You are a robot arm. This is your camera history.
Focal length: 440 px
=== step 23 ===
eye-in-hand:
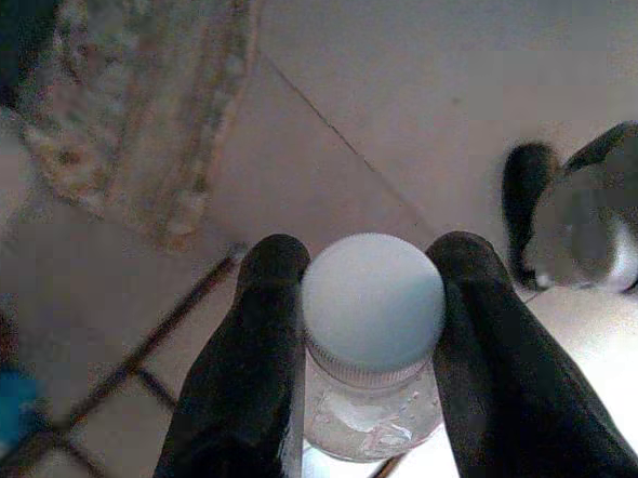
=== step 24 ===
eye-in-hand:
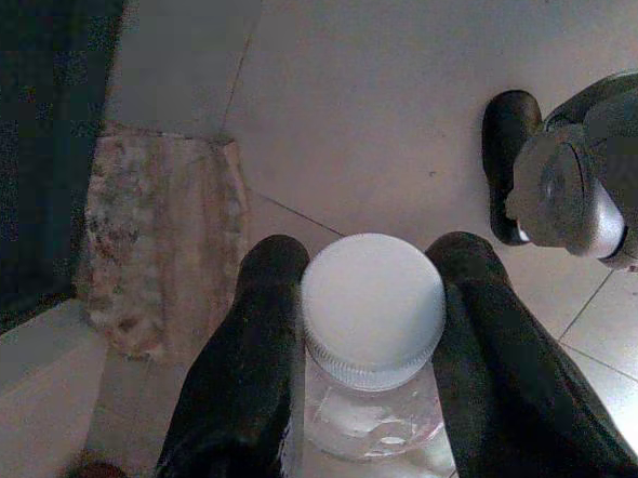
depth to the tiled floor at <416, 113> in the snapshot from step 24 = 583mm.
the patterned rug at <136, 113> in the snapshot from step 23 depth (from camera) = 655mm.
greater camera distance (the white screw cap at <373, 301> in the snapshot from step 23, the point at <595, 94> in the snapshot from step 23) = The point at <595, 94> in the snapshot from step 23.
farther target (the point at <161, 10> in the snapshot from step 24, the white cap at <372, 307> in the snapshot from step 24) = The point at <161, 10> in the snapshot from step 24.
